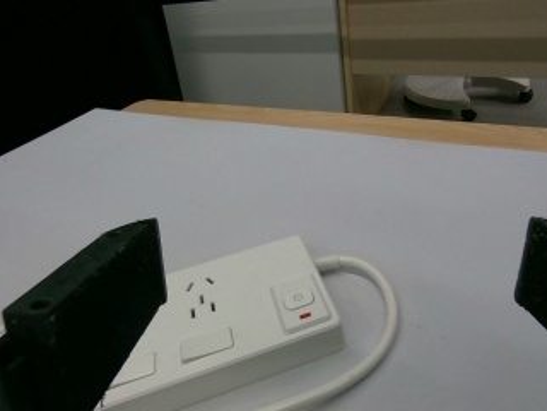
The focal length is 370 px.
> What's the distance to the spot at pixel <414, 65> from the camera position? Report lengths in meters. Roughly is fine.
1.33 meters
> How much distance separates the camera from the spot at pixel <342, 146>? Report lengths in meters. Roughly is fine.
0.42 meters
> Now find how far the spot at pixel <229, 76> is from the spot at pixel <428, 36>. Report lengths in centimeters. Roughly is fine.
84 centimeters
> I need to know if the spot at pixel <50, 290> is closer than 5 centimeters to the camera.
No
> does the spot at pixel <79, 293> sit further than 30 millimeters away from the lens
Yes
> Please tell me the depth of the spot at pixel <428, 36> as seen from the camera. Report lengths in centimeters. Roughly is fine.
126 centimeters
